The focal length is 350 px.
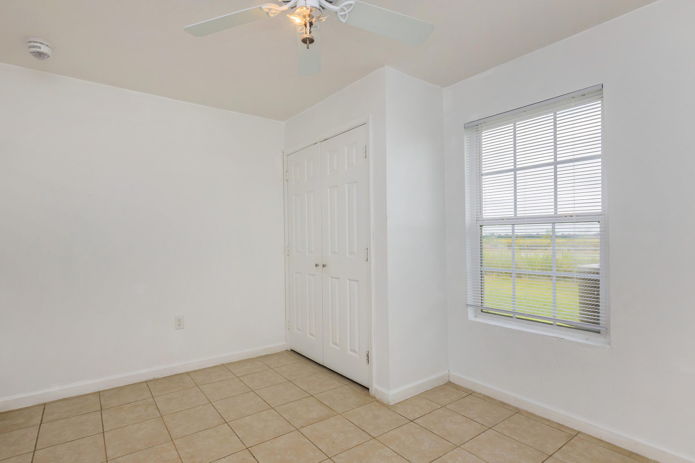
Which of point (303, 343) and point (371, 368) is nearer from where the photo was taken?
point (371, 368)

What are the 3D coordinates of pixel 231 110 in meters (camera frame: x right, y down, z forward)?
(-1.15, -1.20, 3.46)

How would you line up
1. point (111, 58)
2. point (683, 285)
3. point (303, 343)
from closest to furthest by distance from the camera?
point (683, 285)
point (111, 58)
point (303, 343)

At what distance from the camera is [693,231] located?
178 cm

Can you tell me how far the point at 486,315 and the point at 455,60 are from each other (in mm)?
1916

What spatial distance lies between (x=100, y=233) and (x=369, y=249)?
2161 millimetres

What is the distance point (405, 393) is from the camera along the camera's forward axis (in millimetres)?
2588

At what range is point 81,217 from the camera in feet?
8.99

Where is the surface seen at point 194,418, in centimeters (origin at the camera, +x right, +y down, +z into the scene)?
(-103, 126, 235)

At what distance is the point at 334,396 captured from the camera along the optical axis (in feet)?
8.71

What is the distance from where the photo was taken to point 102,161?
2838mm

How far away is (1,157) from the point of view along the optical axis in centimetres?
249

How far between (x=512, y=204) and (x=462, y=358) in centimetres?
128

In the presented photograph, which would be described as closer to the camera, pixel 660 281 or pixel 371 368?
pixel 660 281

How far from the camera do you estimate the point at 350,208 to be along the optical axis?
2906 millimetres

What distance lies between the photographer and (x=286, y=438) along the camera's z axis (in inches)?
82.6

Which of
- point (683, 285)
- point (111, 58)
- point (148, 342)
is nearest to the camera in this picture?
point (683, 285)

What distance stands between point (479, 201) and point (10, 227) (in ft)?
11.4

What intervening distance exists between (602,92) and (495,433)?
216 centimetres

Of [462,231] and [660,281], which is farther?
[462,231]

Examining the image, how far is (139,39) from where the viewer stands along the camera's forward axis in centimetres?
215

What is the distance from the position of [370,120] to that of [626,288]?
1.96 meters

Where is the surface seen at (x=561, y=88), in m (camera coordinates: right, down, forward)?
(1.38, -0.92, 2.24)
